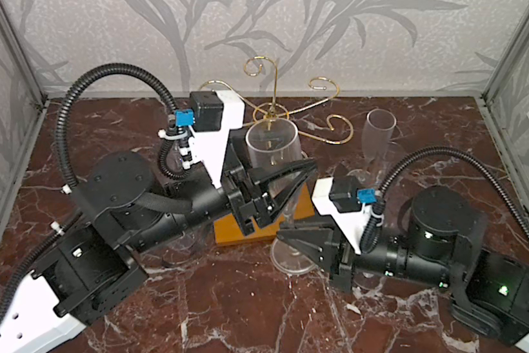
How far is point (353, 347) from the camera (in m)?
0.84
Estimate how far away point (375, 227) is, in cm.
51.2
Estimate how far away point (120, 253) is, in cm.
45.1
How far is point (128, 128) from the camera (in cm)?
117.8
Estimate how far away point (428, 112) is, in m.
1.21
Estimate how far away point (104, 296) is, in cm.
44.6
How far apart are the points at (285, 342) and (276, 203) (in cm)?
46.4
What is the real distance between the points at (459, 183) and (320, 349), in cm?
49.5
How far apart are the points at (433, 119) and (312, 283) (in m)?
0.55
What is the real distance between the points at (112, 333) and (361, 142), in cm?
59.3
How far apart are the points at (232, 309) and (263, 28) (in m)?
0.63
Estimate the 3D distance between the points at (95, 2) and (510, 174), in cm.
103.3
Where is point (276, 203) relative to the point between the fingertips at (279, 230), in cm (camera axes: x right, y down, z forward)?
-1.1, -4.9, -11.2
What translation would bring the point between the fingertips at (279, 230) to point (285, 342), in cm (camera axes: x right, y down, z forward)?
2.9, 24.8, 24.2
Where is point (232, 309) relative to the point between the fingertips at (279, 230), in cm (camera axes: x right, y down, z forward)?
-6.6, 20.3, 28.4
